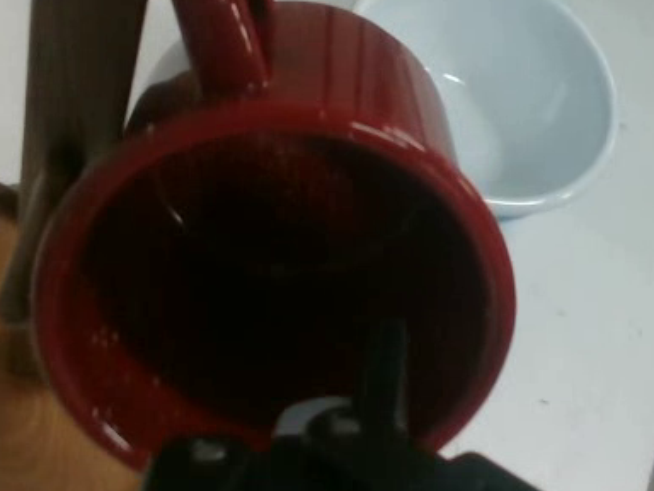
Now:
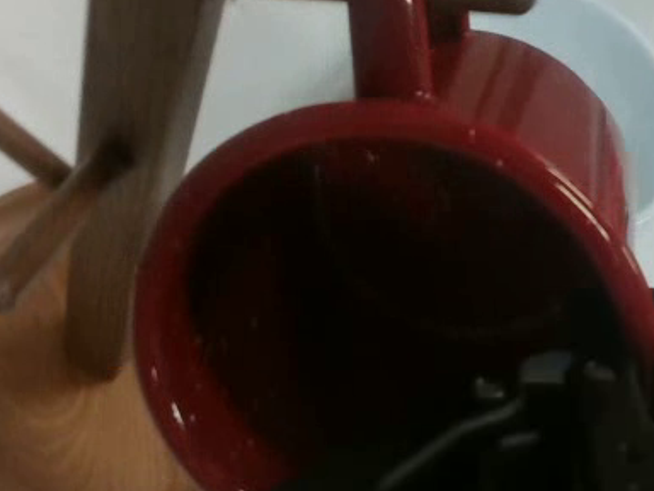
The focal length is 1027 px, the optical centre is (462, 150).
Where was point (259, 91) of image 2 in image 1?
hidden
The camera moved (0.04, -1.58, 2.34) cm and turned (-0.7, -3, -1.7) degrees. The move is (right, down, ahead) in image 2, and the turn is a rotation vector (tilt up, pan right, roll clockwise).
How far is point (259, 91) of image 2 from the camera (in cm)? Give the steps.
Match in image 1: hidden, so can't triangulate
Depth by eye: about 50.2 cm
